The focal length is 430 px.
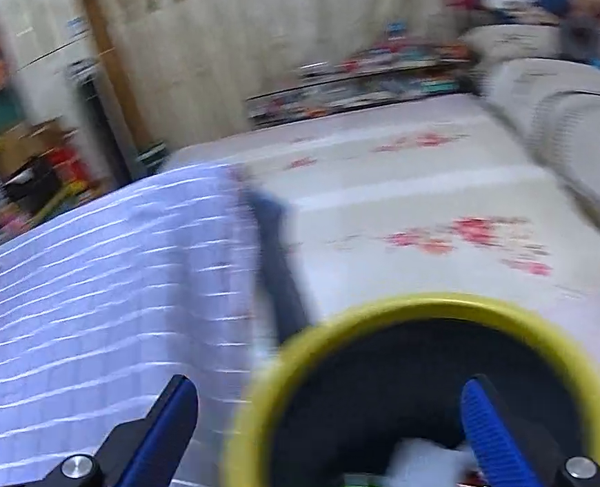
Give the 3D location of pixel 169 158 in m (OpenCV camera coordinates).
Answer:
(-0.868, -0.568, 2.693)

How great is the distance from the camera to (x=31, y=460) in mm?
204

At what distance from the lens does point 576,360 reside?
21.9cm

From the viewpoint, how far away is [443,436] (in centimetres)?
34.6

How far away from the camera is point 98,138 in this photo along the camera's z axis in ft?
7.528

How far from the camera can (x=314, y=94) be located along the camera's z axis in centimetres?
249.8

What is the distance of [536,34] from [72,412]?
85.57 inches

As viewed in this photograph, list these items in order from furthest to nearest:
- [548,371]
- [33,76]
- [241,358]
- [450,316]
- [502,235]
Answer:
[33,76], [502,235], [241,358], [450,316], [548,371]

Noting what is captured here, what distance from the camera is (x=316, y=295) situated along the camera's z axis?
43.99 inches

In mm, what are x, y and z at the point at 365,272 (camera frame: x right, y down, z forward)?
(178, 78, 1138)

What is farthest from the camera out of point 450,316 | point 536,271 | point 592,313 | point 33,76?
point 33,76

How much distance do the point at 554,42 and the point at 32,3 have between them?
2.888 m

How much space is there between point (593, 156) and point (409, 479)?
3.441 feet

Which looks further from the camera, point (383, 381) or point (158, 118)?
point (158, 118)

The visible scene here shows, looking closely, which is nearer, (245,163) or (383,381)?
(383,381)

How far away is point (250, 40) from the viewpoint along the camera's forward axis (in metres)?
2.588

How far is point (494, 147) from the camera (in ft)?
5.168

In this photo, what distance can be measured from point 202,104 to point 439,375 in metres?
2.821

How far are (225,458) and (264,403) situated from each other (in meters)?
0.046

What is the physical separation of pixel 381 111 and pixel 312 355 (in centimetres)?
214.5

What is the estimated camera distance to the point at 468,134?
1.730m

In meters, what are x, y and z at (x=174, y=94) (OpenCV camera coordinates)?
(-0.884, -1.044, 2.753)

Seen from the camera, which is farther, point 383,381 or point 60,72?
point 60,72
